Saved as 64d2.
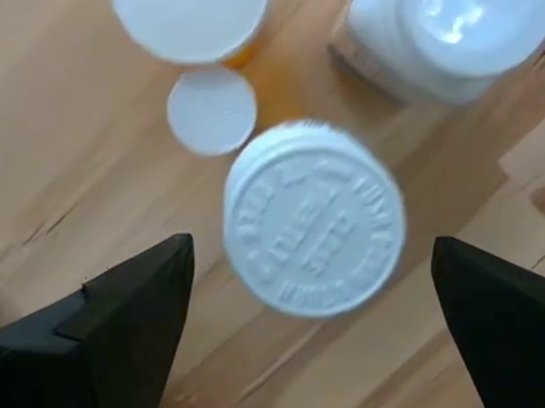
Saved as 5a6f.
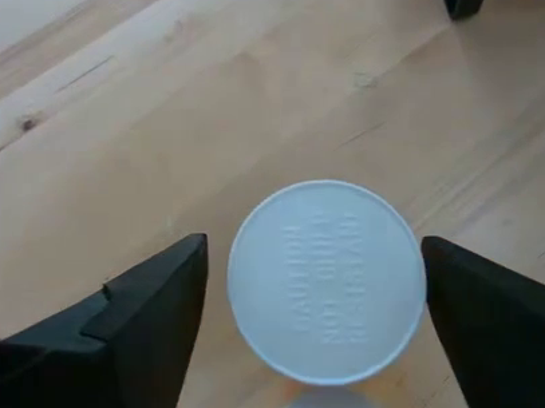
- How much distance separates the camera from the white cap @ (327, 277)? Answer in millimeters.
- about 97 millimeters
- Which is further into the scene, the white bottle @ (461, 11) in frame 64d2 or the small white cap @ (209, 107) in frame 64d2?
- the small white cap
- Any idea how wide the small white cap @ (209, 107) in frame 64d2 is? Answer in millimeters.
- about 29 millimeters
